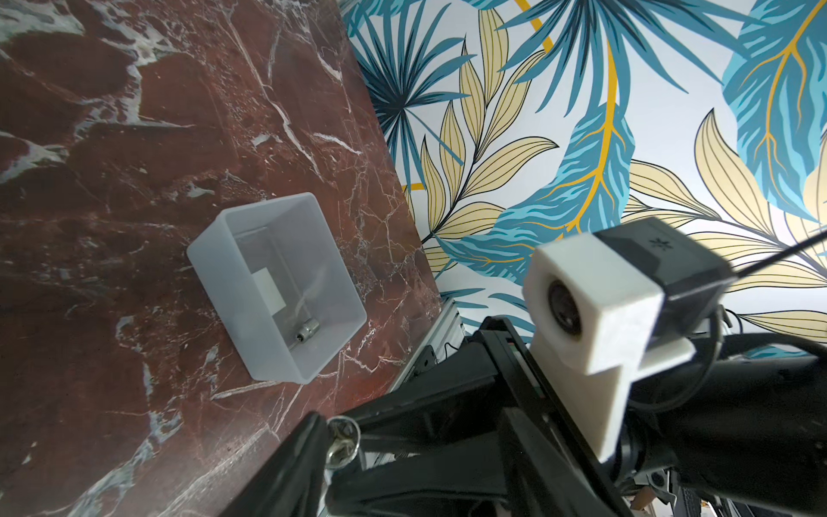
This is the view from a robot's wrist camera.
Where's the storage box at pixel (x=265, y=257) relative to the claw, left or right?
Answer: left
The storage box at pixel (x=265, y=257): how far in front of the fingers, along the direction the hand points in m? Roughly is fine.
Answer: 0.22 m
